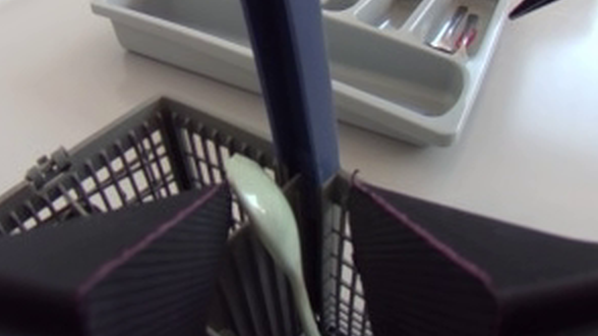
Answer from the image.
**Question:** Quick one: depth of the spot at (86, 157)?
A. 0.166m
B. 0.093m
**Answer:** A

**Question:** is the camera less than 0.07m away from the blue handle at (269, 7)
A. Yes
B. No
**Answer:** B

